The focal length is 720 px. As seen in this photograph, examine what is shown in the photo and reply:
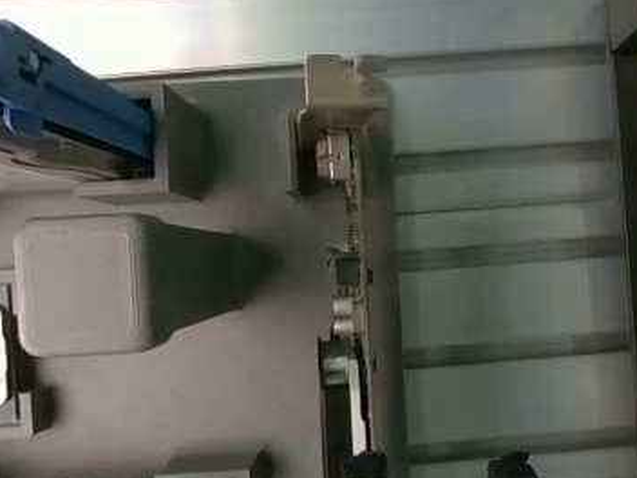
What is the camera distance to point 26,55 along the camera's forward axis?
16.8 centimetres

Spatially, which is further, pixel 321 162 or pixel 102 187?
pixel 102 187

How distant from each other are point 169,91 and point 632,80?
0.563 feet

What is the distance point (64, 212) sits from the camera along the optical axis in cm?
29.6

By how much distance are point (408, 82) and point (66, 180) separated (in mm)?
135

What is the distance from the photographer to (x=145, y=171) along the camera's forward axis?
26.1cm

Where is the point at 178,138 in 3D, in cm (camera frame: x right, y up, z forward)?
(-5.0, 3.6, 26.5)

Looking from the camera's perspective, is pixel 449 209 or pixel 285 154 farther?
pixel 449 209

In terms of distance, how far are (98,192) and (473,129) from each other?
145 millimetres

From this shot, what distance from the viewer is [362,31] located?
0.294m

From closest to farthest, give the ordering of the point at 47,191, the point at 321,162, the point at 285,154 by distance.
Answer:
the point at 321,162 → the point at 285,154 → the point at 47,191

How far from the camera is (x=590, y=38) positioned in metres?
0.283

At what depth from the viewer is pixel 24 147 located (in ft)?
0.625

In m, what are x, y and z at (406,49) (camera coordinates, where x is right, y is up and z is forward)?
(0.036, 0.077, 0.292)

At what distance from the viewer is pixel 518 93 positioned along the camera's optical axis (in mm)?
286

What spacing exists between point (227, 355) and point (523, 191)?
0.451ft

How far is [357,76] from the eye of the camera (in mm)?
167

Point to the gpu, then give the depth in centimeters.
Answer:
[348,310], 21.2 centimeters
